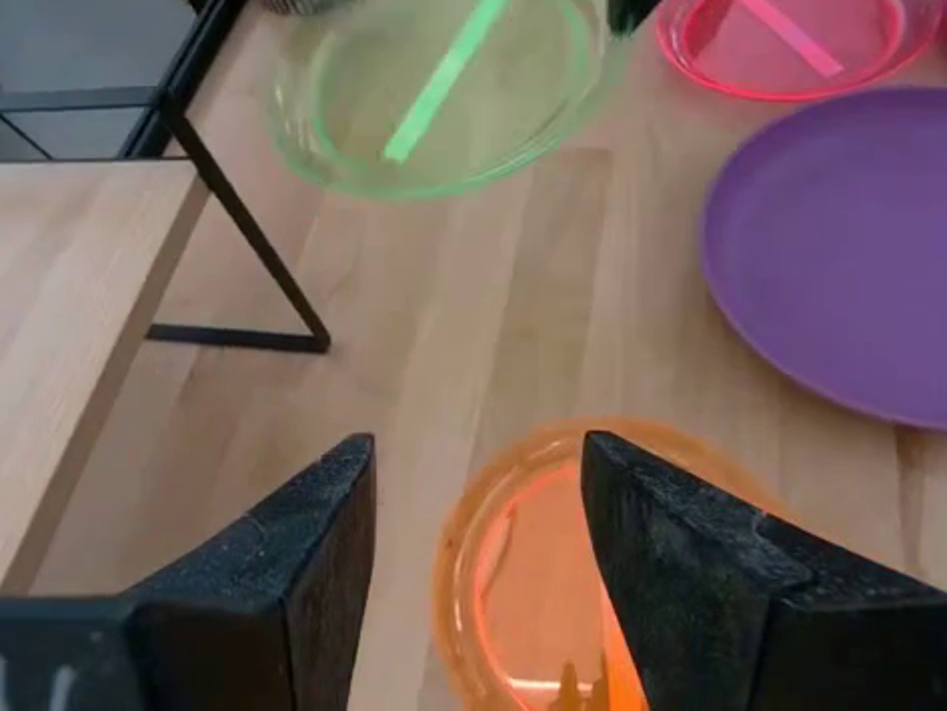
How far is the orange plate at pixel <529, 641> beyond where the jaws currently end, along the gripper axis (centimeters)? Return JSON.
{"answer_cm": 13.1}
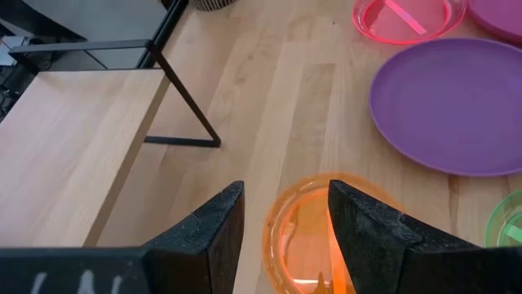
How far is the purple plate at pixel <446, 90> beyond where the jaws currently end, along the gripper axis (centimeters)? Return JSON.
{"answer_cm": 24.6}
